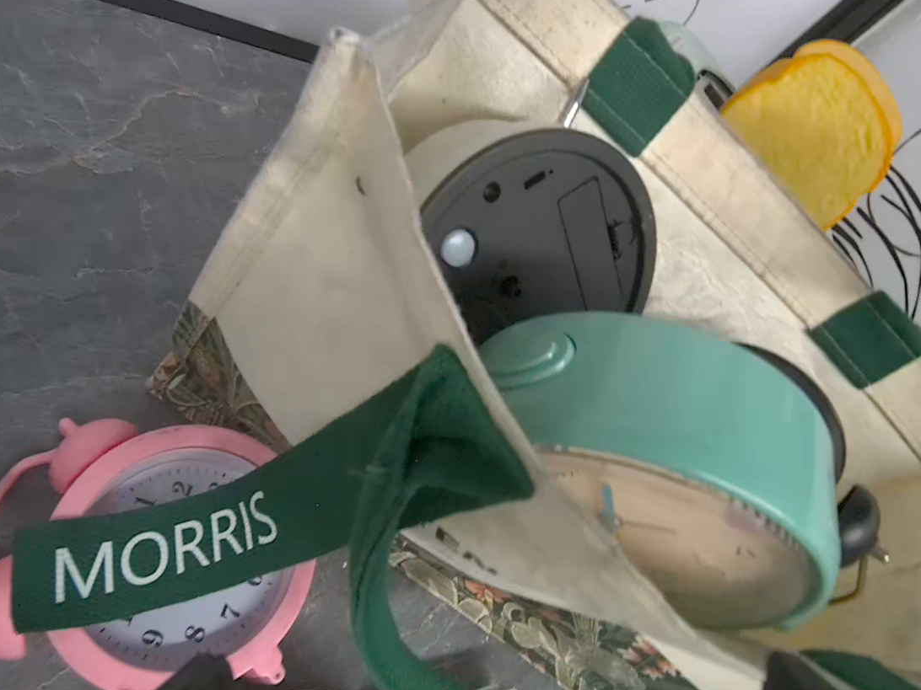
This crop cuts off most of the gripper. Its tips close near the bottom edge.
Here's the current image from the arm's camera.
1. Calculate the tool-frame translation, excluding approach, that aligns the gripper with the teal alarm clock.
right 4.4 centimetres and up 1.1 centimetres
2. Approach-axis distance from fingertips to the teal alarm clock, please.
4.8 centimetres
